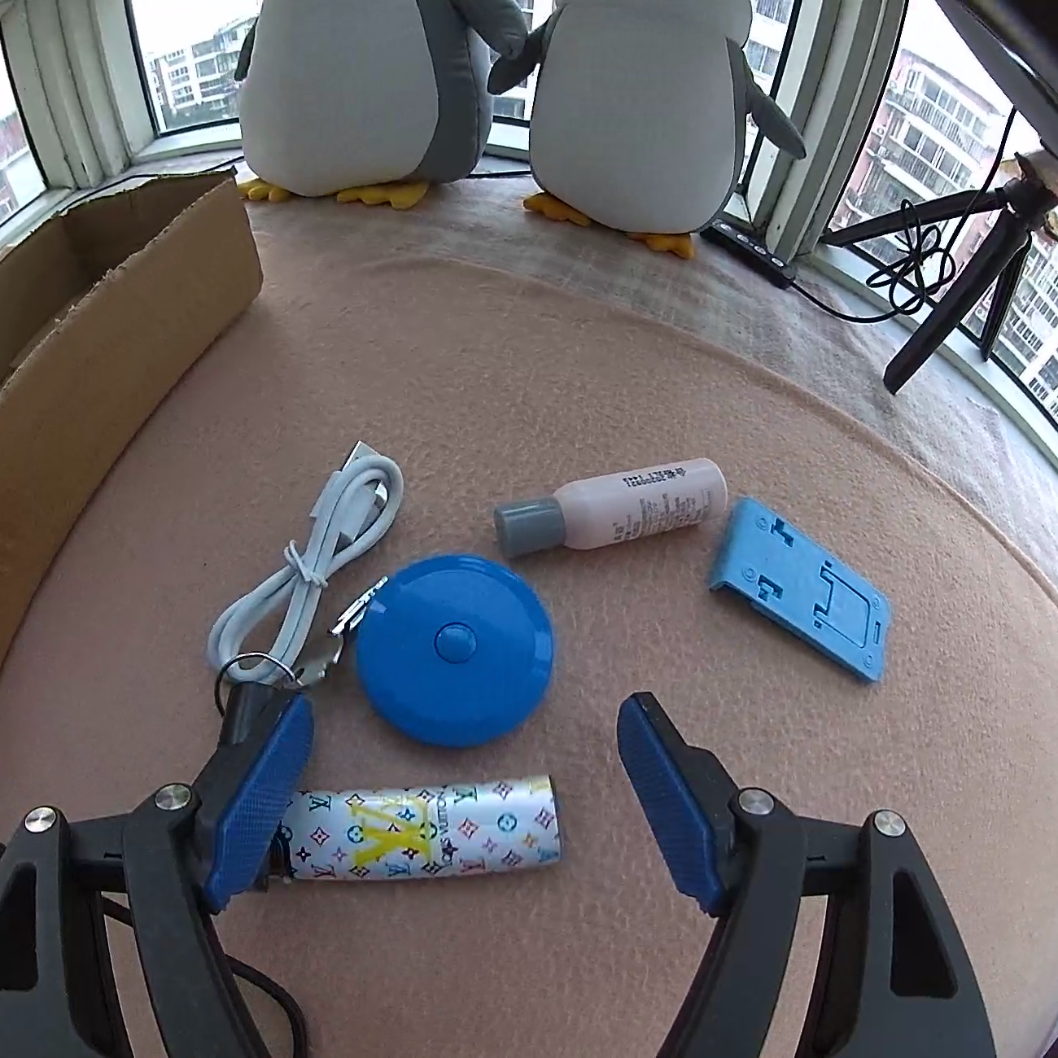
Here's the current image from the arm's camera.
20 millimeters wide hole, the blue round tape measure pass or not
Answer yes or no. -> no
In three-dimensional space, how far apart are the lotion bottle at (612, 509) and the patterned lighter at (490, 828)? [mm] Leave out the unit. -> 89
Estimate depth: the cardboard box. [mm] Leave out the unit. -> 112
What's the spatial distance between the cardboard box at (83, 328) and the blue round tape measure at (453, 640)? [mm] Leave out the unit. -> 151
Grasp planning: width of the lotion bottle at (612, 509)? [mm] Leave out the unit. -> 19
If I'm looking through this camera, how far away is the lotion bottle at (612, 509)? [mm] Leave out the unit. -> 135
